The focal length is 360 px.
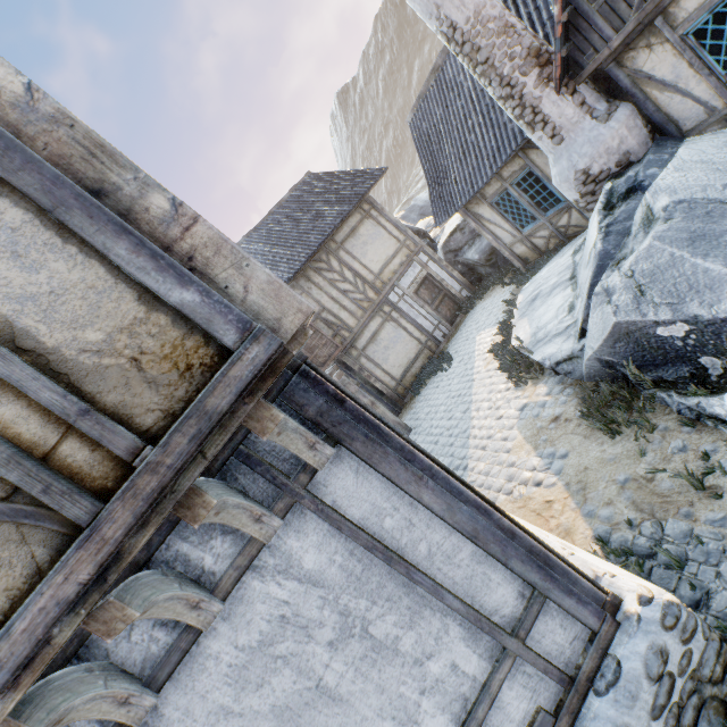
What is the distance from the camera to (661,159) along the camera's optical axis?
6.14 meters

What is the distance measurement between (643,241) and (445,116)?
8.10 metres

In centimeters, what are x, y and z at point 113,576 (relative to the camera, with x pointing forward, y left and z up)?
(151, 104, -88)

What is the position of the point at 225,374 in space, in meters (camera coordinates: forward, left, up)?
(1.52, 0.58, -0.05)

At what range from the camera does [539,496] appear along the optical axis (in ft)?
17.3

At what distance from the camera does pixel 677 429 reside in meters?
4.23

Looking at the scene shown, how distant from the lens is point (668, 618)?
2.48m

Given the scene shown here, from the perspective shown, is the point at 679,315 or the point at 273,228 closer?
the point at 679,315

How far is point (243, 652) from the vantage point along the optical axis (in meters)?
2.03

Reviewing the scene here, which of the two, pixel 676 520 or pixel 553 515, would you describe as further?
pixel 553 515

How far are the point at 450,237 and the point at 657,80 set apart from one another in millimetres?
9108

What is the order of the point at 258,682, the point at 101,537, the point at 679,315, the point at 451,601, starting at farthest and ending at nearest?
the point at 679,315 > the point at 451,601 > the point at 258,682 > the point at 101,537

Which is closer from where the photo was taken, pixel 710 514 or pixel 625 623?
pixel 625 623

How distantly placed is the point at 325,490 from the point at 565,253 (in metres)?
9.58

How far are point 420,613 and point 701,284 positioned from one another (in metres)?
4.21

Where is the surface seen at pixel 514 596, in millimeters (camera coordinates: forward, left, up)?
(2443, -1012, -1569)

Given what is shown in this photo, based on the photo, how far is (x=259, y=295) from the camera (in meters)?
1.72

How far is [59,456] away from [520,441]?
648 cm

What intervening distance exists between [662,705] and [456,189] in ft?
36.0

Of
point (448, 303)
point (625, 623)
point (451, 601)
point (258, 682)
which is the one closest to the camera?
point (258, 682)

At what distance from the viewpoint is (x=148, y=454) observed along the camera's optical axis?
4.69 feet

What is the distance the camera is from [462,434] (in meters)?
8.28

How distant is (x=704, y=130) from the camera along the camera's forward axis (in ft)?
20.1
